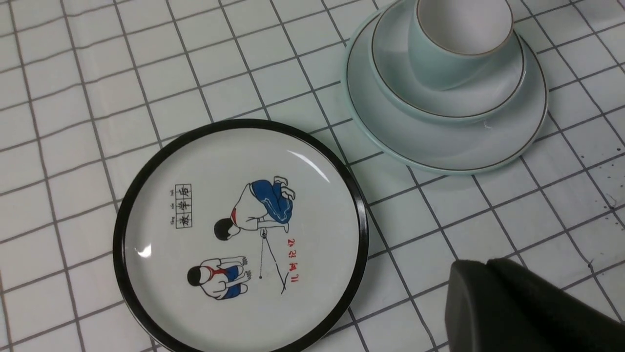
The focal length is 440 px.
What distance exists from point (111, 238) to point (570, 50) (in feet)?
1.488

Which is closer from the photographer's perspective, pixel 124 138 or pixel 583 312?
pixel 583 312

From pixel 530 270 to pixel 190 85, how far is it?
12.96 inches

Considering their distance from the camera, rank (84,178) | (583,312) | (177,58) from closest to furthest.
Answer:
(583,312) → (84,178) → (177,58)

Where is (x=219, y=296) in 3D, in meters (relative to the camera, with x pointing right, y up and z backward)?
(-0.070, -0.086, -0.331)

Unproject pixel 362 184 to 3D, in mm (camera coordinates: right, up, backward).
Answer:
(42, -2, -375)

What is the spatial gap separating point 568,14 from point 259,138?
13.49 inches

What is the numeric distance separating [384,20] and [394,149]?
0.364 ft

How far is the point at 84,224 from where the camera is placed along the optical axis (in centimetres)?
35.2

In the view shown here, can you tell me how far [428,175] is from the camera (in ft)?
1.247

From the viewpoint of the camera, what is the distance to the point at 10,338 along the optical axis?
320 mm

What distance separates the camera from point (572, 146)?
39.6 centimetres

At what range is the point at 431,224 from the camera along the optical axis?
0.364 m

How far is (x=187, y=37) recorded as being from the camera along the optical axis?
42.0cm

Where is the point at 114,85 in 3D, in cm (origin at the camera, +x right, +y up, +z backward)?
(-17.9, 8.6, -39.8)

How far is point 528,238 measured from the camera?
0.364 m

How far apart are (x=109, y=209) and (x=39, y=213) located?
2.14 inches

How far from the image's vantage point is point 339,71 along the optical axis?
413 millimetres

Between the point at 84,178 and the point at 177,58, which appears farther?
the point at 177,58

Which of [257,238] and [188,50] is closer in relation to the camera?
[257,238]

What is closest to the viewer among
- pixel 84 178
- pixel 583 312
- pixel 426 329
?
pixel 583 312

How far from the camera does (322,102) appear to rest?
401 mm

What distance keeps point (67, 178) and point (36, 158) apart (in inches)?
1.33
